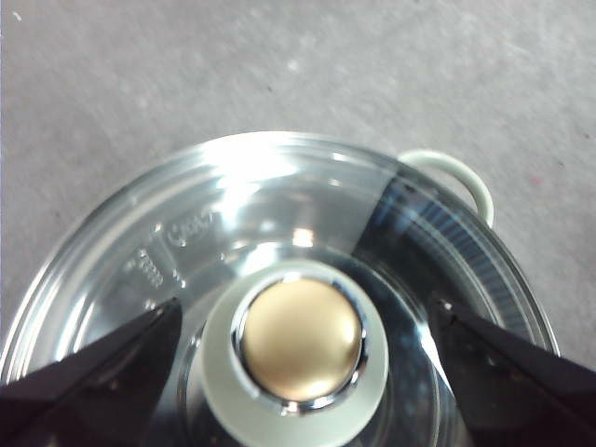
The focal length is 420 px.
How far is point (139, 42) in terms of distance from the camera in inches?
17.97

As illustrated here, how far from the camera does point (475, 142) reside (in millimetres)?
433

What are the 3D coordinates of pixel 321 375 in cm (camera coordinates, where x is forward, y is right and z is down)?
(13.4, 0.5, 4.8)

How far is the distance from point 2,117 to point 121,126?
0.374 ft

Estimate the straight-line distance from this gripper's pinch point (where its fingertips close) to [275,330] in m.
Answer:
0.014

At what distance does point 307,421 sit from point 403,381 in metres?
0.150

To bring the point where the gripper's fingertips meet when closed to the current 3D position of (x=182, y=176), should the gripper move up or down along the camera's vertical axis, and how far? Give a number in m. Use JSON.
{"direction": "up", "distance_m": 0.052}

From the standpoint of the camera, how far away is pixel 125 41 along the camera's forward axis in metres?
0.456

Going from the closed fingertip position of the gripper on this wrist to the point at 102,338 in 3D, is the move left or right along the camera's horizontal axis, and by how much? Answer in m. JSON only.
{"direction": "left", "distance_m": 0.048}

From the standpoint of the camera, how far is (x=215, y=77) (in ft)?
1.439

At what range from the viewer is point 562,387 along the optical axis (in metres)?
0.079

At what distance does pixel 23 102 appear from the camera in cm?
41.3

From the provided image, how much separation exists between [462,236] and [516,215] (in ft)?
0.657

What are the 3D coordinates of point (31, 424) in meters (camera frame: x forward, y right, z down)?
(0.069, -0.045, 0.033)

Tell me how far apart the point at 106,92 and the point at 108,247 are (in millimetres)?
279

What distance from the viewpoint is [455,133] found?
0.435 m

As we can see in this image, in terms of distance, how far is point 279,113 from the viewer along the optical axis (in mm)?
425

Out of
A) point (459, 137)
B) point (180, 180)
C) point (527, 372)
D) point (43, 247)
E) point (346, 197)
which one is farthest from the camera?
point (459, 137)

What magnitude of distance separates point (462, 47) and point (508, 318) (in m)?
0.383

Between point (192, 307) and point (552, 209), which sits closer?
point (192, 307)

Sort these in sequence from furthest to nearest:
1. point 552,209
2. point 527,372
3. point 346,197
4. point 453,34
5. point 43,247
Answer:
point 453,34 → point 552,209 → point 43,247 → point 346,197 → point 527,372

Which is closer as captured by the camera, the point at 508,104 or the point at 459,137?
the point at 459,137

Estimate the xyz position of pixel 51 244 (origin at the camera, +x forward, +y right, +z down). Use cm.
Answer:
(35.4, -21.1, 1.7)

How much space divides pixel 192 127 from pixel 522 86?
0.364 metres

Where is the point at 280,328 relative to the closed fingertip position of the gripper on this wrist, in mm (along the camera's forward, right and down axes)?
(6, -8, 7)

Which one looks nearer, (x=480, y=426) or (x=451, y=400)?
(x=480, y=426)

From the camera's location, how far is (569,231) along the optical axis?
1.300 feet
